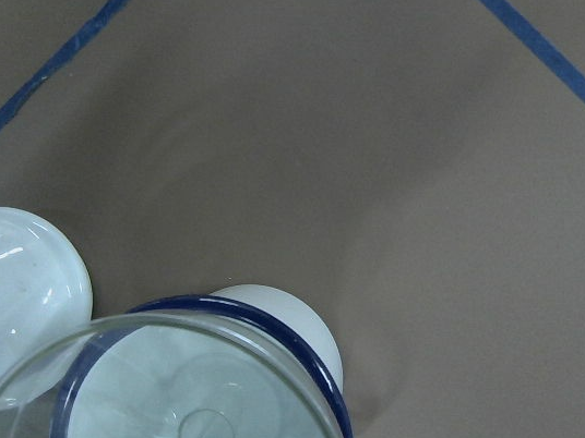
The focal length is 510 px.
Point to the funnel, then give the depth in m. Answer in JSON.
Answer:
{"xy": [180, 411], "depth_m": 0.191}

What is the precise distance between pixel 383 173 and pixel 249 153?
7.4cm

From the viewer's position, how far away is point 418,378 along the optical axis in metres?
0.267

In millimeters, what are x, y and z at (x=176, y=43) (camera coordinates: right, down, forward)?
(-65, -99, 287)

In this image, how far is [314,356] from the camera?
0.589 feet

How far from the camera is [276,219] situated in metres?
0.278

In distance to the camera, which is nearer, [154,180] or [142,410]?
[142,410]

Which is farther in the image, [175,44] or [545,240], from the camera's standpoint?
[175,44]

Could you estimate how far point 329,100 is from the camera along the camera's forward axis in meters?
0.275

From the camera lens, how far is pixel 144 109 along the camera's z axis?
288 mm

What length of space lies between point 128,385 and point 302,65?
0.597ft

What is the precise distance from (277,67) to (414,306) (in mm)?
150

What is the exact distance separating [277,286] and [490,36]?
0.575 ft

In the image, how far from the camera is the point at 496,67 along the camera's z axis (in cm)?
26.4

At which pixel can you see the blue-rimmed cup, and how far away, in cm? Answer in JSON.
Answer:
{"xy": [313, 364], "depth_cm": 17.9}

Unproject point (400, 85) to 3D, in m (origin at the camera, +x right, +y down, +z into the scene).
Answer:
(0.058, -0.072, 0.271)

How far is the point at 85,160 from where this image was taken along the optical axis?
29.2 centimetres

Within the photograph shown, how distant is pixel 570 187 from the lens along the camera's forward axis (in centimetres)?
25.9

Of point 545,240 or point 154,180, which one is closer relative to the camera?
point 545,240
